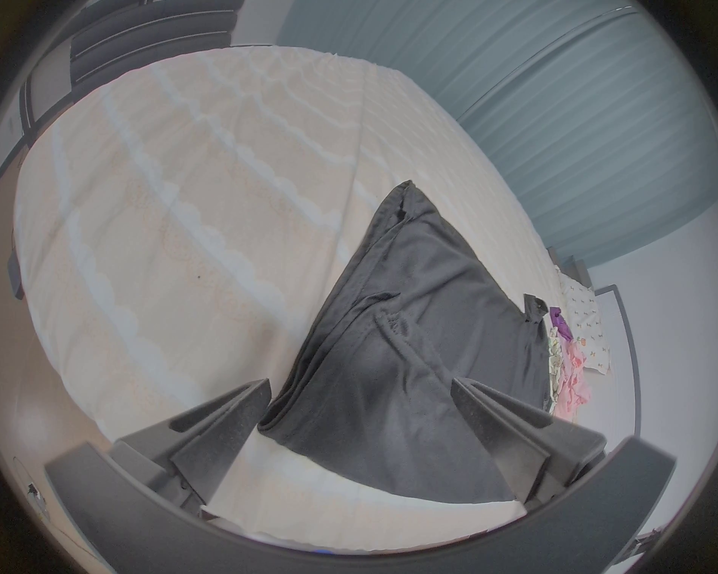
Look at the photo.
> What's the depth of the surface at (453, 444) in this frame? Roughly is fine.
155 millimeters from the camera.
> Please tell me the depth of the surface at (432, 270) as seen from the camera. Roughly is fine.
Maybe 204 millimeters.
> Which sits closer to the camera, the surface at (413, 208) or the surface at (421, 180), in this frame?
The surface at (413, 208) is closest.
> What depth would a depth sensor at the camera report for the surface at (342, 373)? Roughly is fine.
Estimated at 124 millimeters.
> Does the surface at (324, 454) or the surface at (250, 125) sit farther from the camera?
My answer is the surface at (250, 125).
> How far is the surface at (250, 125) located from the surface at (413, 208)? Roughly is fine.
Best guess: 204 millimeters.
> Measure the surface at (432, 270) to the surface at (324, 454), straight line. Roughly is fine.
My estimate is 190 millimeters.
